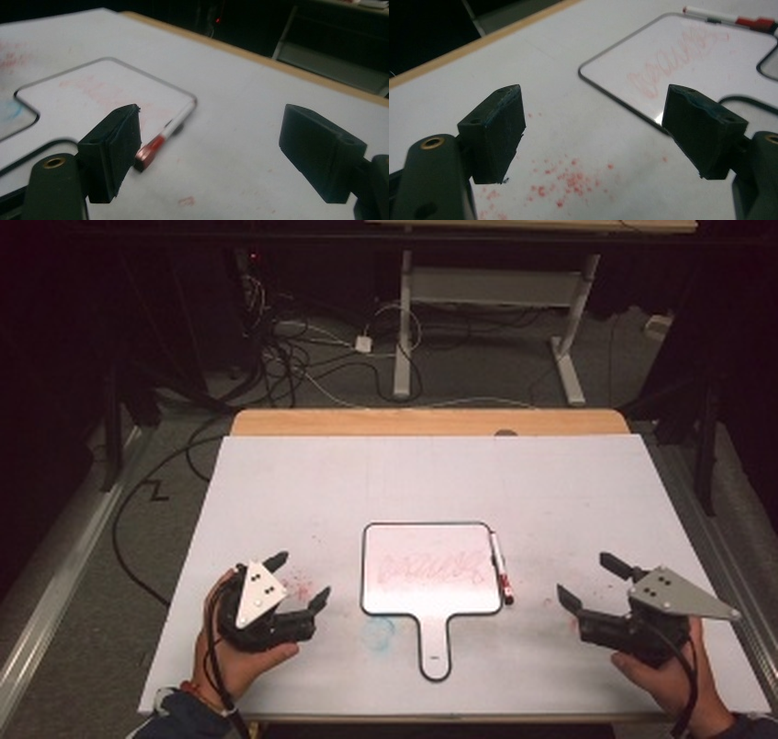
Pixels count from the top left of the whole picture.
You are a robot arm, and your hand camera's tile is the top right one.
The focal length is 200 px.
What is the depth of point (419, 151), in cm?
6.4
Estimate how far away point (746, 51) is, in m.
0.23
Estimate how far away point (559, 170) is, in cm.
16.9
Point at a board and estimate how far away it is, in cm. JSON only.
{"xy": [683, 69], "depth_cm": 22.7}
